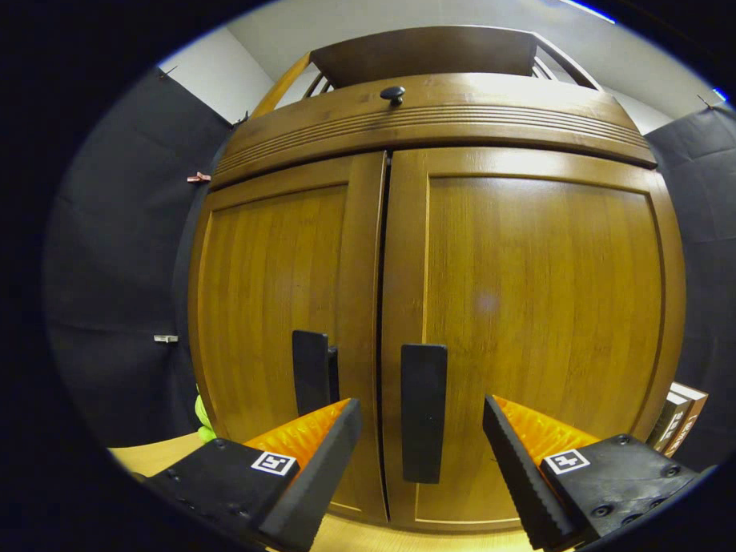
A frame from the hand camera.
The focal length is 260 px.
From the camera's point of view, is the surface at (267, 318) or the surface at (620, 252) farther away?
the surface at (267, 318)
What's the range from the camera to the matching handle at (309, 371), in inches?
7.1 inches
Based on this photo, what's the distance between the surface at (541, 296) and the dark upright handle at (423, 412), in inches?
5.0 inches
